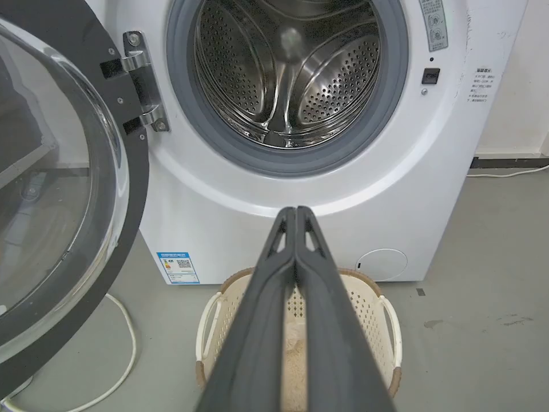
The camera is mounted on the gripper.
Estimate the camera's range to the spot at pixel (31, 244). No need to be exact.
Answer:
~319 mm
Camera-to-spot at pixel (415, 246) range? No need to be exact.
Answer:
~553 mm
Taking depth into account, what's the distance between the spot at pixel (408, 197) and the spot at pixel (415, 246)? No need to be exact.
Answer:
~137 mm
